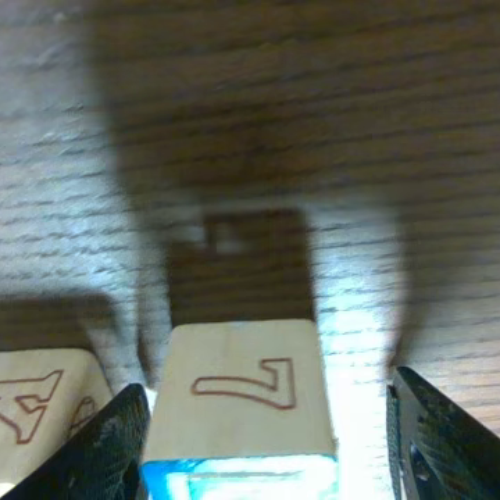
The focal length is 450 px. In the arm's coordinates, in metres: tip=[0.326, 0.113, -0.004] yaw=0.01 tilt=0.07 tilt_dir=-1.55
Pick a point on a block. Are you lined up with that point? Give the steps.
Block: at (240, 443)
Where the gripper would land: (256, 384)
Gap right in the image ≈ -0.003 m
Gap up in the image ≈ 0.017 m (measured parallel to the ground, though from here the point appears below the landing spot)
Image right, in the arm's axes = (cos(yaw), sin(yaw)) = (cos(0.01), sin(0.01)) = (1.000, 0.010)
Image up, in the arm's axes = (-sin(yaw), cos(yaw)) = (-0.010, 1.000)
Move = gap right × image right + gap up × image up = -0.003 × (1.000, 0.010) + 0.017 × (-0.010, 1.000) = (-0.003, 0.017) m
Goal = tip + move = (0.326, 0.113) + (-0.003, 0.017) = (0.323, 0.130) m
Length of the move = √((-0.003)² + 0.017²) = 0.017 m
Lined up (within 0.02 m)? 0.017 < 0.02, so yes
